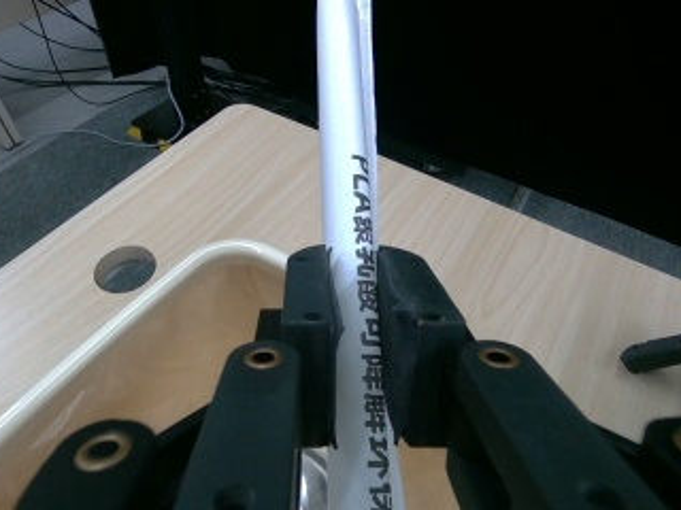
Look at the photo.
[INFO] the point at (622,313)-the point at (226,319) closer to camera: The point at (226,319).
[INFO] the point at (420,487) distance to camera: 261 mm.
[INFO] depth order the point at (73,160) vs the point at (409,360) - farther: The point at (73,160).
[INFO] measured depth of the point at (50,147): 1465 mm.
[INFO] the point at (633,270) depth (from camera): 403 mm.
